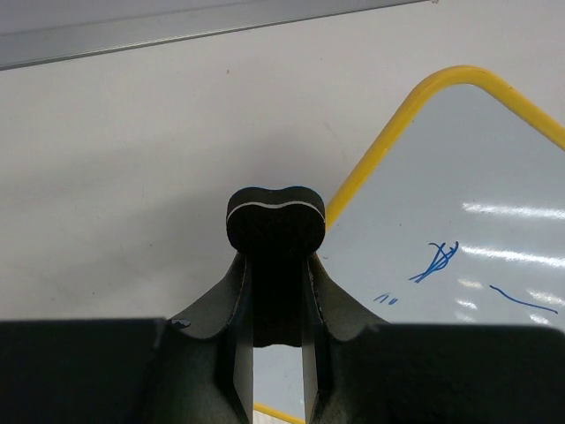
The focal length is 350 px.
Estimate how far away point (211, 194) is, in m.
0.237
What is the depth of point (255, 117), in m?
0.254
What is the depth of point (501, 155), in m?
0.148
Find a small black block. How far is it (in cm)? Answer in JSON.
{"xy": [275, 219], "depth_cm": 12.9}
